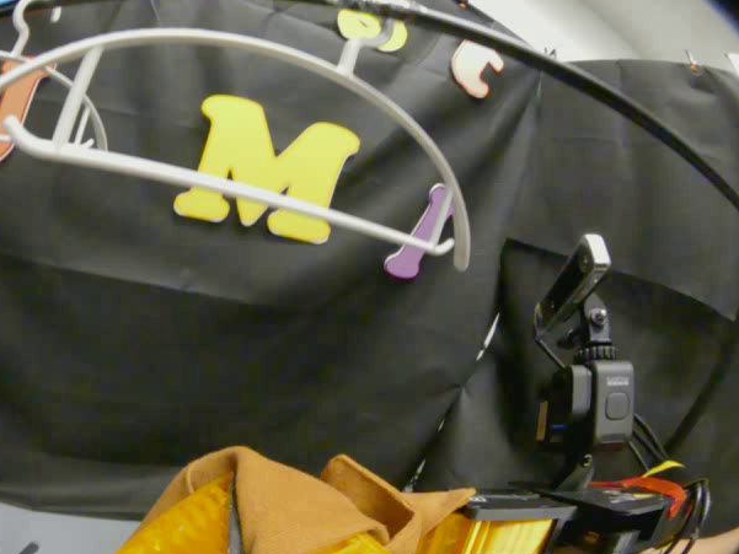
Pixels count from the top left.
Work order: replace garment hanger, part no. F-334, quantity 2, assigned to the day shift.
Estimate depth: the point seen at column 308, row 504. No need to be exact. About 0.11 meters
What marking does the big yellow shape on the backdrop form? The letter M.
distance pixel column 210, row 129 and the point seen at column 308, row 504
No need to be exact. About 0.72 meters
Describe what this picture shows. Colourful letter shapes are fixed to a dark sheet behind some pale hangers, with a brown cloth at the bottom and some mounted electronic equipment on the right.
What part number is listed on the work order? The part number listed is F-334.
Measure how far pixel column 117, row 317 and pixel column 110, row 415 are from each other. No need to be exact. About 0.29 meters
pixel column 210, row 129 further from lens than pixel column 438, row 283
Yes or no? No
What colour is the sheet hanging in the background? The sheet is black.
